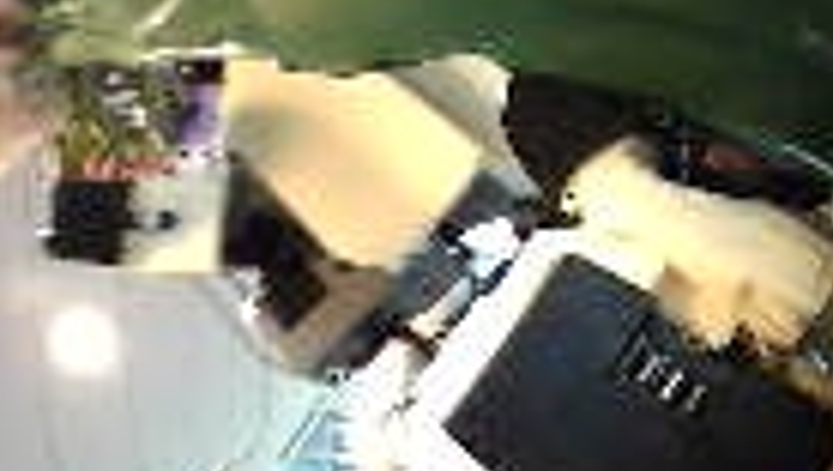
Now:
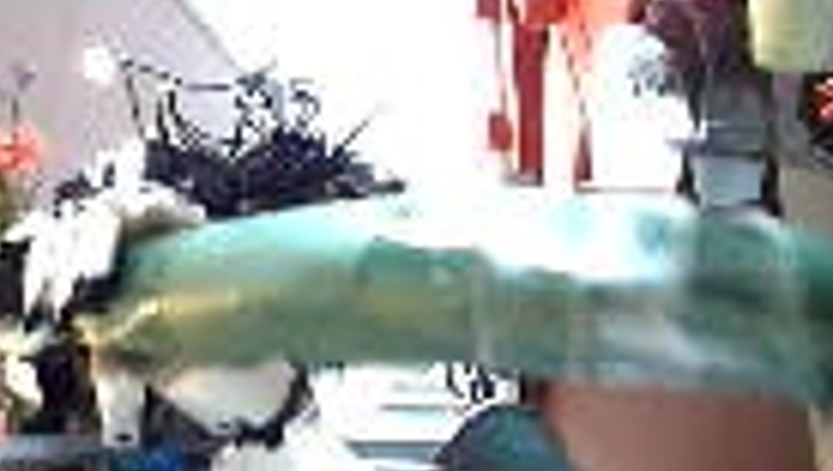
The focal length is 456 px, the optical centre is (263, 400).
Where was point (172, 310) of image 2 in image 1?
moved
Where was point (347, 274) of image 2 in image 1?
moved
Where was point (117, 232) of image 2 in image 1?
moved
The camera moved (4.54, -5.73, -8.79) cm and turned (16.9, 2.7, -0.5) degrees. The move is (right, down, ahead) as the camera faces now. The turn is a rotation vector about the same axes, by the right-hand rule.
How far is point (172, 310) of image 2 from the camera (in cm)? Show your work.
Same point in image 1: it moved, so can't triangulate
Depth ≈ 12.7 cm
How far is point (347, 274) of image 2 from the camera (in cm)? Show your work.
Same point in image 1: it moved, so can't triangulate
Depth ≈ 10.1 cm
